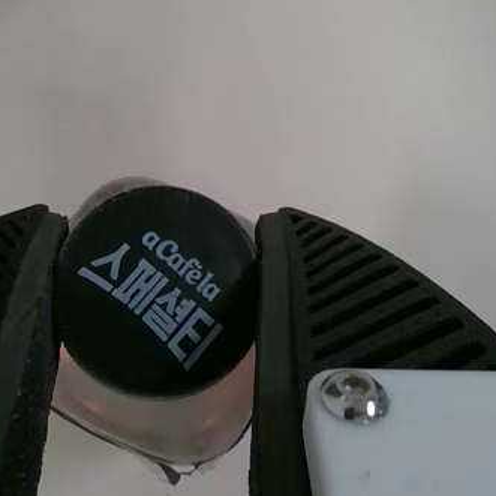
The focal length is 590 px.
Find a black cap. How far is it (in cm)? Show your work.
Pixel: (158, 276)
Endpoints: (155, 186), (155, 396)
Apparent span = 396 − 186 = 210 px
Actual span ≈ 3.8 cm
Depth = focal length × actual span ÷ apparent span = 590 × 3.8 ÷ 210 = 10.7 cm
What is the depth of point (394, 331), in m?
0.086
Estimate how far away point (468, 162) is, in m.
0.304
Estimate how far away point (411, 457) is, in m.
0.061
